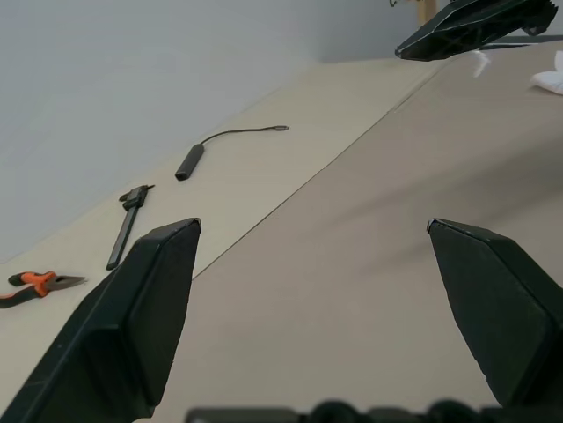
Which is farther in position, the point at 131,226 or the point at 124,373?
the point at 131,226

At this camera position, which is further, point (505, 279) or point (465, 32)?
point (465, 32)

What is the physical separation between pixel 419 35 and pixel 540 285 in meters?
0.180

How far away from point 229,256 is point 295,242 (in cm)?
8.0

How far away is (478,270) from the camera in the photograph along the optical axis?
0.262 feet

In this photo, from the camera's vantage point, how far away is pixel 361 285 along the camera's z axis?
306 millimetres

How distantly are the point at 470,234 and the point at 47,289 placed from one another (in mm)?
533

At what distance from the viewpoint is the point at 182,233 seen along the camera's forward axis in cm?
8.8

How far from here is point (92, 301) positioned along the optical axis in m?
0.063

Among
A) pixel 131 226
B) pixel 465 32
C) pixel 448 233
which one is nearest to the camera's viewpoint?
pixel 448 233

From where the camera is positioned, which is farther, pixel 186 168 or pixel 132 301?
pixel 186 168

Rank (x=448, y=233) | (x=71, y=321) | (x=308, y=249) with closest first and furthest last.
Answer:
(x=71, y=321), (x=448, y=233), (x=308, y=249)

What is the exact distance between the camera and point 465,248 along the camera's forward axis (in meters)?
0.085

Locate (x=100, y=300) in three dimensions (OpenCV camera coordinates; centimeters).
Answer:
(-3.3, 1.6, 6.3)

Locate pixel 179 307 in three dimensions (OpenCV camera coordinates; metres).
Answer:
(-0.024, 0.023, 0.082)

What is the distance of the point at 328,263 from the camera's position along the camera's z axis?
1.122 ft

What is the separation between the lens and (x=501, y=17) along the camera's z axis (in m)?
0.184

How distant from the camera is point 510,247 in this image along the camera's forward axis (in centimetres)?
7.5

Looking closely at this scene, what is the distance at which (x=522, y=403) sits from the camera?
0.065 m

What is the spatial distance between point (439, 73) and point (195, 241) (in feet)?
2.394

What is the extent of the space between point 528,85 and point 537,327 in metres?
0.604

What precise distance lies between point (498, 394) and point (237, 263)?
1.095 feet

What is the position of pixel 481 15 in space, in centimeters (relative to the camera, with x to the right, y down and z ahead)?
(10.8, -10.5, 18.2)
